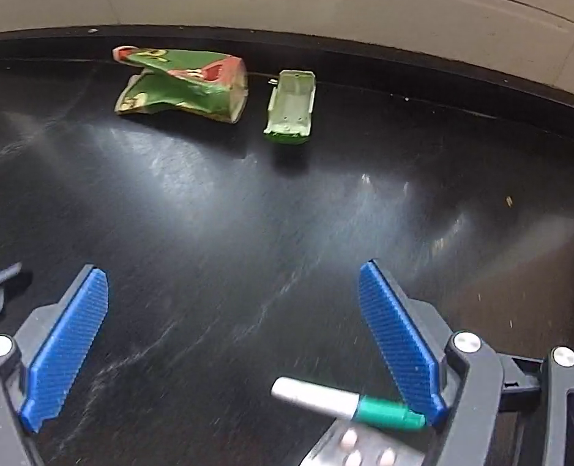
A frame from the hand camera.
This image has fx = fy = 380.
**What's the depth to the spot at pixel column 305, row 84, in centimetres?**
Approximately 30.0 centimetres.

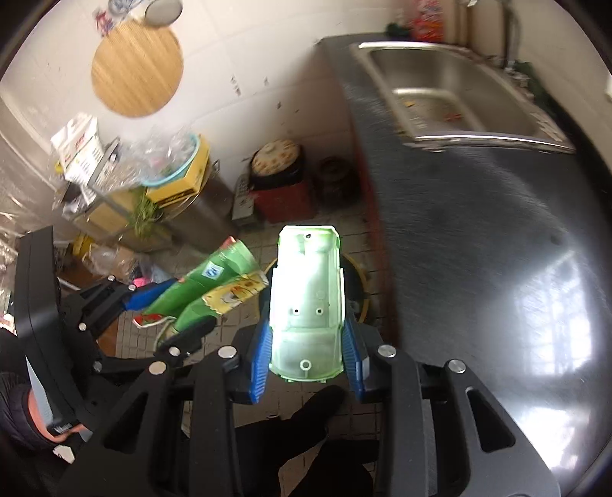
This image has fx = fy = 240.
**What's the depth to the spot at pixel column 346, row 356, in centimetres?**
Approximately 8.7 centimetres.

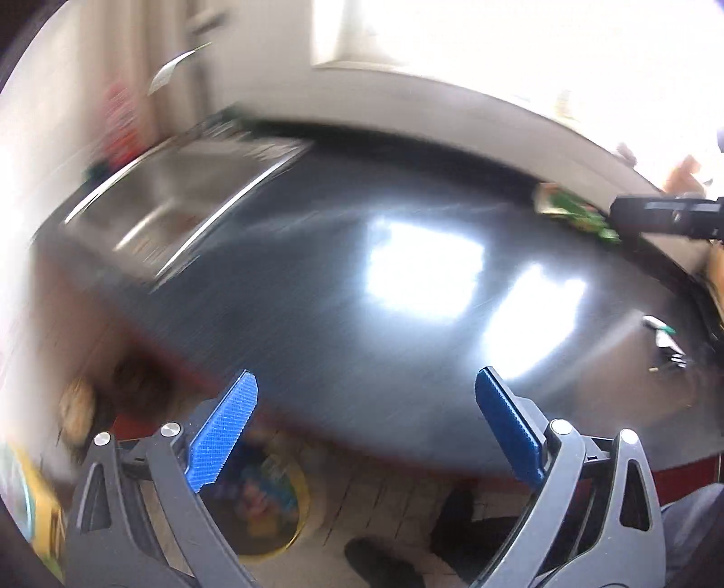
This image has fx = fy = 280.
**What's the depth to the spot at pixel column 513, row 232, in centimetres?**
Approximately 37.3 centimetres.

